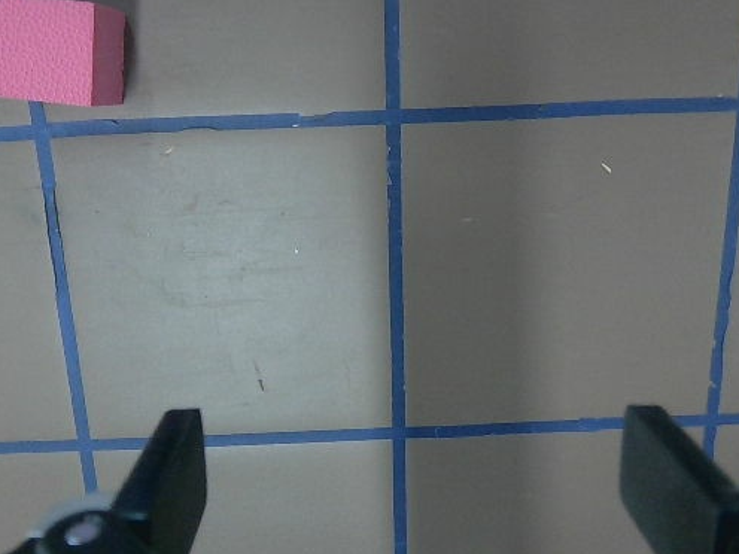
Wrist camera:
How far away from the viewer does the surface at x=681, y=553 sit?
Answer: 11.9cm
Estimate the distance from the camera to the surface at x=112, y=104.
Answer: 46.7cm
What is the distance between the camera and the surface at x=550, y=495?
Answer: 56.4cm
If I'm looking through this camera, how far away is the surface at x=352, y=504?
Answer: 56.2cm
From the camera, how far is the surface at x=480, y=267?
Answer: 50.7cm
Order the surface at x=133, y=377 and the surface at x=255, y=30 by distance to the camera: which is closest?
Answer: the surface at x=255, y=30
Judging from the image, how far is the surface at x=681, y=553 from the surface at x=550, y=495?
Answer: 47.2cm
